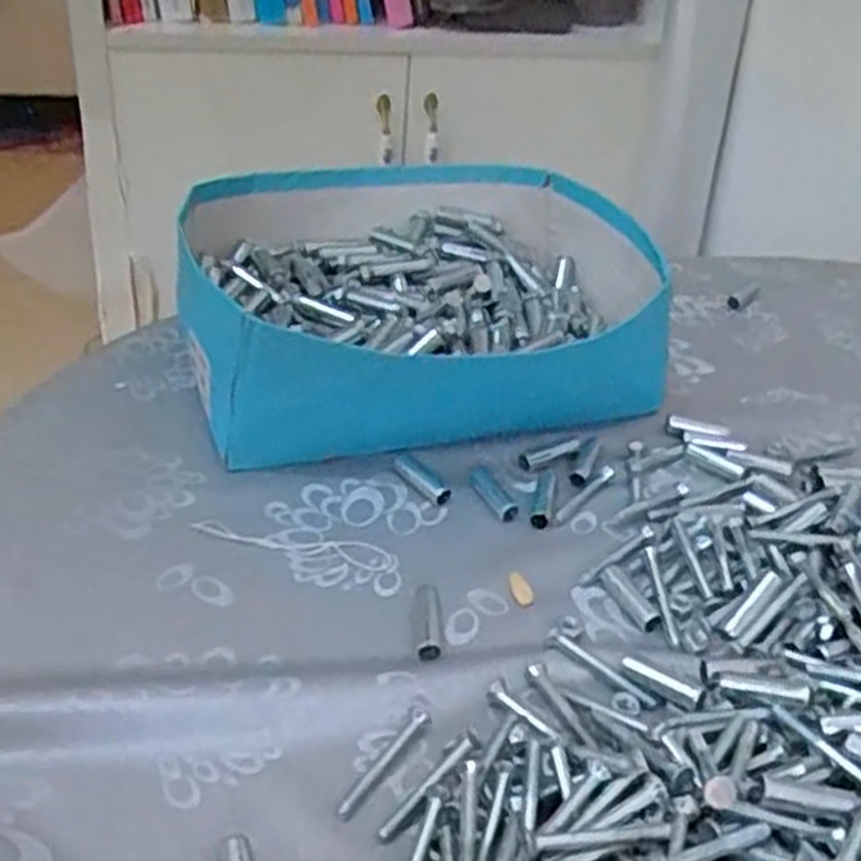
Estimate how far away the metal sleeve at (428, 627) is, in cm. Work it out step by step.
Endpoints: (424, 584), (430, 661)
True span ≈ 3.6 cm
Apparent span = √((430 − 424)² + (661 − 584)²) = 77 px
Focal length ≈ 980 px
Depth = focal length × true span / apparent span = 980 × 3.6 / 77 = 45.8 cm
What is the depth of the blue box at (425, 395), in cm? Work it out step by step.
Endpoints: (180, 328), (669, 266)
True span ≈ 32.6 cm
Apparent span = √((669 − 180)² + (328 − 266)²) = 493 px
Depth = focal length × true span / apparent span = 980 × 32.6 / 493 = 64.8 cm
